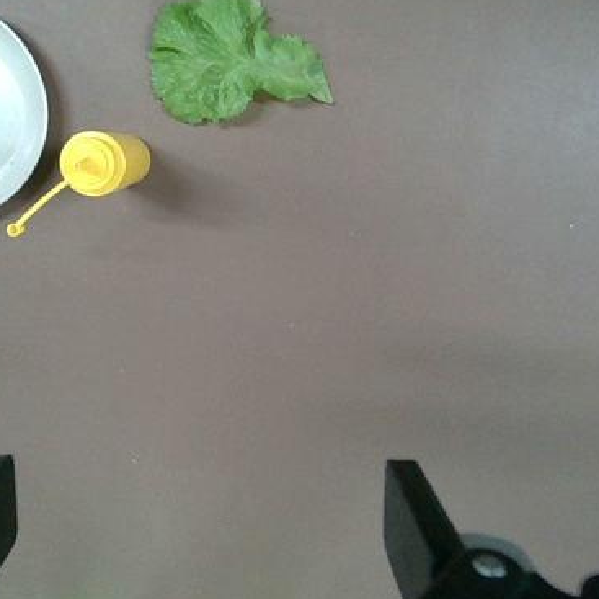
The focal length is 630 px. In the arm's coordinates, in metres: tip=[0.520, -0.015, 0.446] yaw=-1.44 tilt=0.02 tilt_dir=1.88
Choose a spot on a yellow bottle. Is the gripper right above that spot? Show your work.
Yellow bottle: pixel (100, 164)
Where the gripper would land: (241, 251)
Gap right in the image ≈ -0.095 m
Gap up in the image ≈ 0.083 m
Image right, in the arm's axes = (cos(yaw), sin(yaw)) = (cos(-1.44), sin(-1.44)) = (0.130, -0.991)
Image up, in the arm's axes = (-sin(yaw), cos(yaw)) = (0.991, 0.130)
Move = gap right × image right + gap up × image up = -0.095 × (0.130, -0.991) + 0.083 × (0.991, 0.130) = (0.070, 0.105) m
Target = tip + move = (0.520, -0.015) + (0.070, 0.105) = (0.590, 0.090) m
Length of the move = √(0.070² + 0.105²) = 0.126 m
Lined up (within 0.02 m)? 0.126 ≥ 0.02, so no
